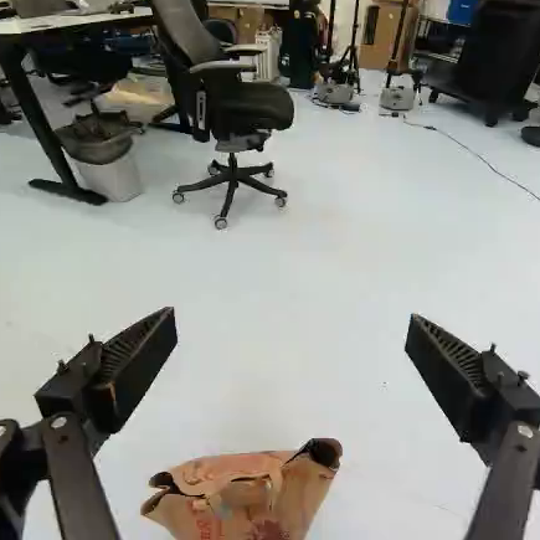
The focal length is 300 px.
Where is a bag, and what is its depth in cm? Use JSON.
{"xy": [267, 495], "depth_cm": 55.9}
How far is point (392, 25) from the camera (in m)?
4.17
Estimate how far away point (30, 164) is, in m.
2.23
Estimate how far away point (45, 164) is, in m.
2.24
